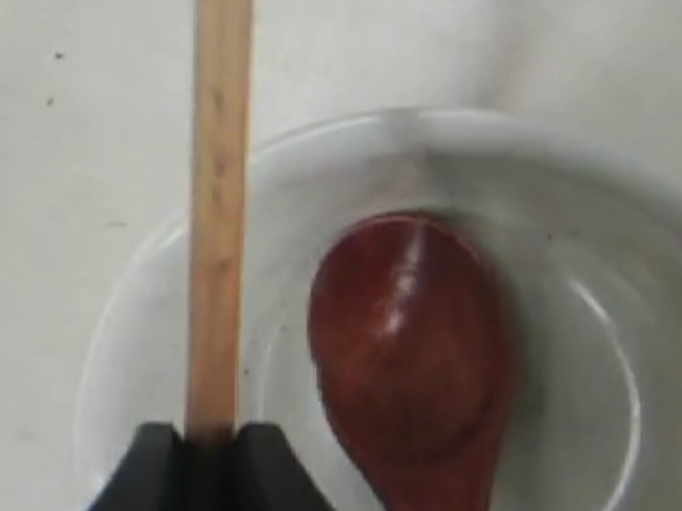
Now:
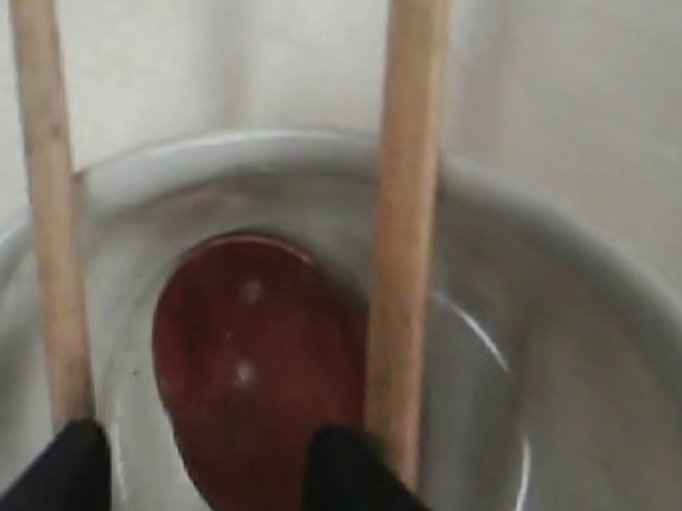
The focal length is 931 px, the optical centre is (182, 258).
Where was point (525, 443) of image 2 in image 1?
[636, 425]
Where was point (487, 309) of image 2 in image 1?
[616, 305]
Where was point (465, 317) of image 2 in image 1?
[594, 310]
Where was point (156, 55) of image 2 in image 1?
[336, 58]
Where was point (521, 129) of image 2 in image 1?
[664, 151]
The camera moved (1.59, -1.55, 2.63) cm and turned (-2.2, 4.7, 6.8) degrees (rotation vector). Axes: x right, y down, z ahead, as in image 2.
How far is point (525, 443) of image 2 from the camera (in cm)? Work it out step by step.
In image 1: (636, 425)
Lens distortion: small
With the camera's turn undone = (636, 425) rotated by (2.2, -4.7, -6.8) degrees = (557, 335)
Disparity in y = 335 - 443 = -108 px
Pixels from centre = 335 - 258 = 77 px
Depth = (focal length · move down - pixels from centre · move ahead) / disparity = (931 · (-1.55) - 77 · 2.63) / (-108) = (-1443.05 - 202.51) / (-108) = -1645.56 / (-108) = 15.2 cm
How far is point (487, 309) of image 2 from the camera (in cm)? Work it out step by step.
In image 1: (616, 305)
Lens distortion: small
With the camera's turn undone = (616, 305) rotated by (2.2, -4.7, -6.8) degrees = (527, 223)
Disparity in y = 223 - 309 = -86 px
Pixels from centre = 223 - 258 = -35 px
Depth = (focal length · move down - pixels from centre · move ahead) / disparity = (931 · (-1.55) - (-35) · 2.63) / (-86) = (-1443.05 - (-92.05)) / (-86) = -1351 / (-86) = 15.7 cm
